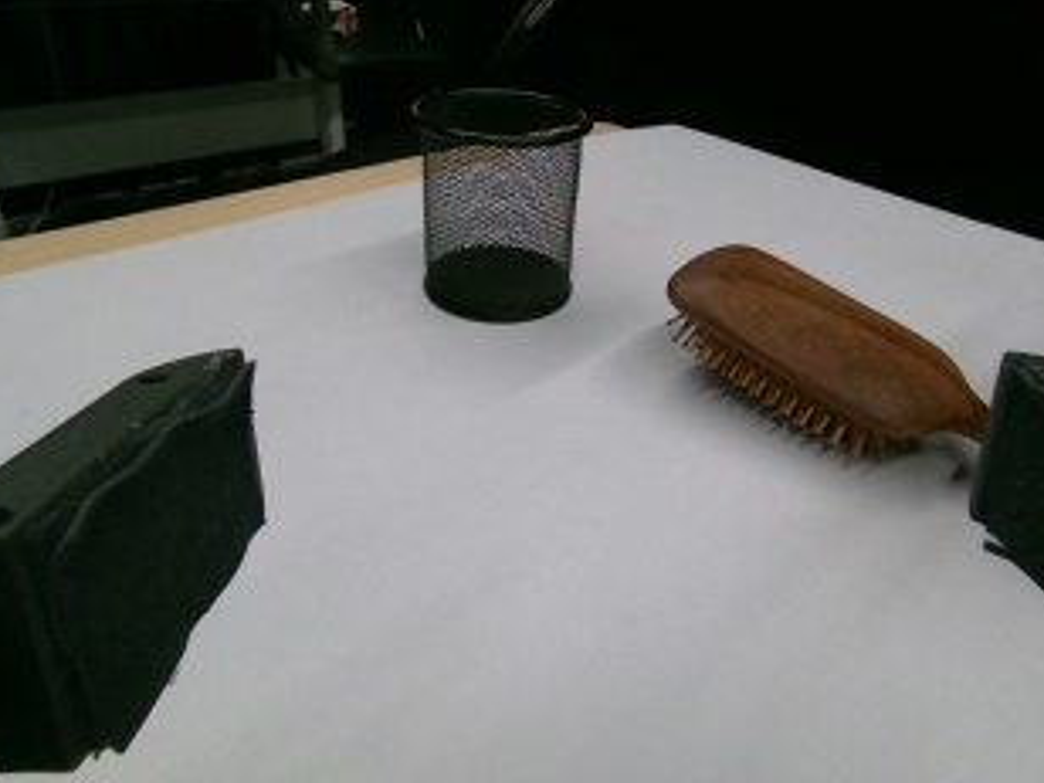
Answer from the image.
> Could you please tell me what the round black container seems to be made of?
It seems to be made of metal mesh.
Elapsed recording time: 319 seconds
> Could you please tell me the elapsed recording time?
319 seconds
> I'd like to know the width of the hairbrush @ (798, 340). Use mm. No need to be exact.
My estimate is 63 millimeters.
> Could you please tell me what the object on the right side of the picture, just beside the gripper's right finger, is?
It is a hairbrush.
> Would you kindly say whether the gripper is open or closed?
The gripper is open.
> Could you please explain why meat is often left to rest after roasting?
Resting helps the meat keep its juices when it is sliced.
